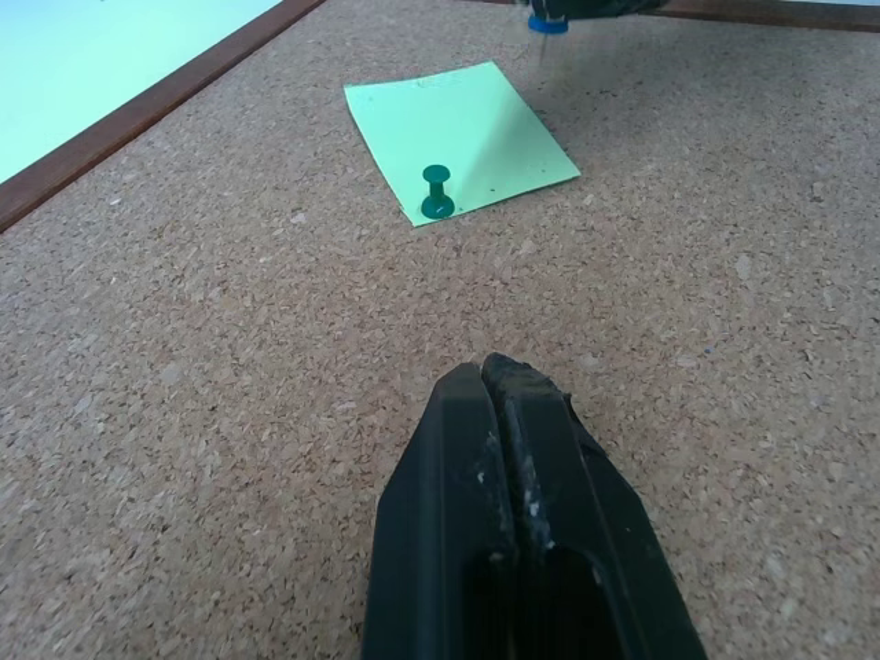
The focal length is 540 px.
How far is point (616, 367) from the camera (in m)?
0.11
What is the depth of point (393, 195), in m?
0.15
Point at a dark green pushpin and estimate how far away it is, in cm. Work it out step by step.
Pixel: (436, 193)
Edges: (437, 165), (437, 219)
Size in pixels = 219 − 165 = 54 px
True size ≈ 1.4 cm
Distance from the camera = focal length × true size / size in pixels = 540 × 1.4 / 54 = 14.0 cm
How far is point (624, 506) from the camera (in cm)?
6.5
